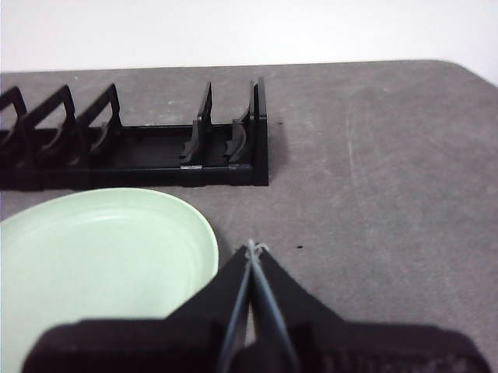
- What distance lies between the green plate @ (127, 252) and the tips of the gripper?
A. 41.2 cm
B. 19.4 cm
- B
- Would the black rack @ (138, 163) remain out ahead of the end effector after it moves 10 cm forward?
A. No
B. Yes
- B
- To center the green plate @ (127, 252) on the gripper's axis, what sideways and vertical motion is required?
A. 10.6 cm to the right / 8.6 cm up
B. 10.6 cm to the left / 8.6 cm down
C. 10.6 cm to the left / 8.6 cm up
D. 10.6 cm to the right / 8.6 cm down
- B
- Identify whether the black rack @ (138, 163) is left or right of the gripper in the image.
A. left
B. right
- A
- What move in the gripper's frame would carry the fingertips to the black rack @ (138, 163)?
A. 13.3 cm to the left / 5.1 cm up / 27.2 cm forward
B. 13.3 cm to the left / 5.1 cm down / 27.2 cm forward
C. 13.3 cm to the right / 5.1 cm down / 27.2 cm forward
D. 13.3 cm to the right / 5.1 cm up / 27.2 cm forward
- B
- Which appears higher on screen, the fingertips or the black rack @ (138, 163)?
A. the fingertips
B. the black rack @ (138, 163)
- B
